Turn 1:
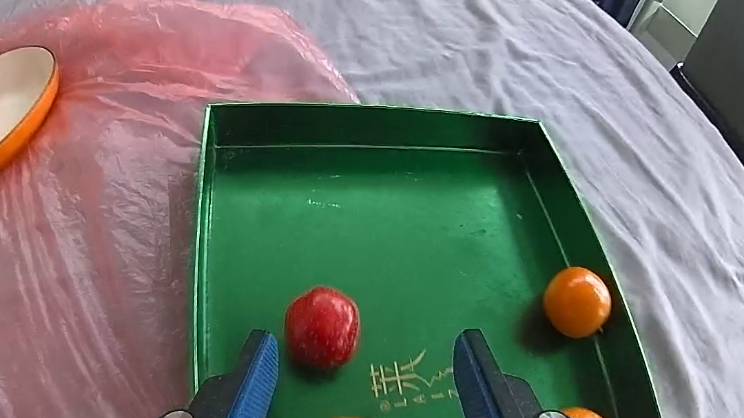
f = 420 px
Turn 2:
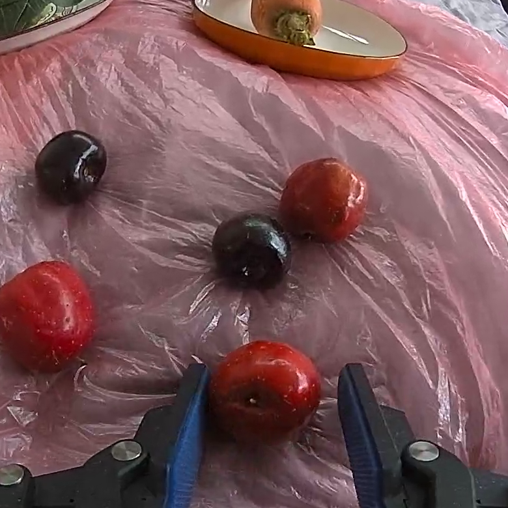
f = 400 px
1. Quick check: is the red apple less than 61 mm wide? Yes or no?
yes
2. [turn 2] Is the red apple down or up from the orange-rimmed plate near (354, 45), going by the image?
down
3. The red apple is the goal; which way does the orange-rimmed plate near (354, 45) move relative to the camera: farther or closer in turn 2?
closer
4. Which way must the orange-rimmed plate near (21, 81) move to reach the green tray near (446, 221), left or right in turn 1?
right
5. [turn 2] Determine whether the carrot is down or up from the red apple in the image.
up
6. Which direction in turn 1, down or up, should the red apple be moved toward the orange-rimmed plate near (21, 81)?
up
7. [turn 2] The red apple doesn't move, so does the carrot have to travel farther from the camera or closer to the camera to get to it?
closer
